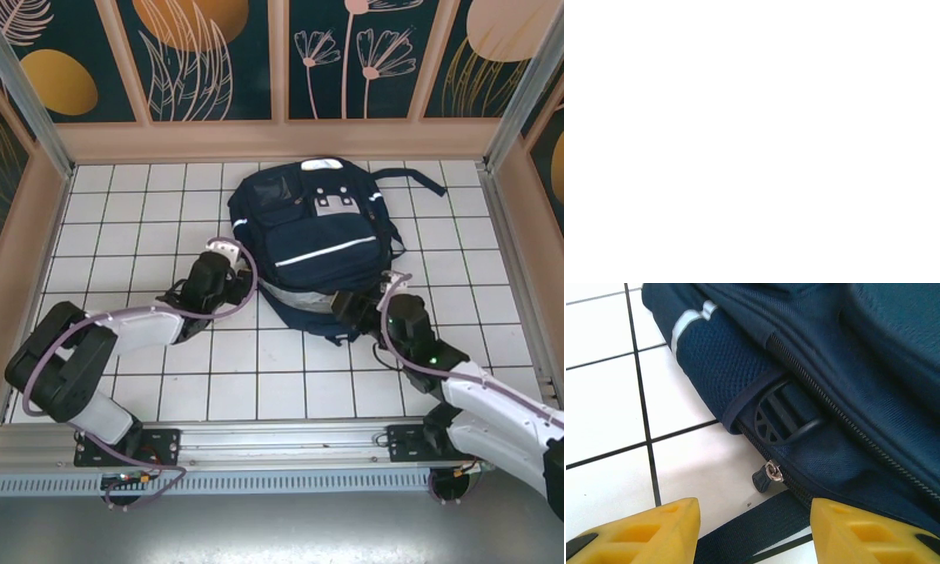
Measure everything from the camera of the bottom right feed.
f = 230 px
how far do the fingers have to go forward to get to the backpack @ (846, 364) 3.5 cm
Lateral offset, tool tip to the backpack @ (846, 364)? right: 4.1 cm
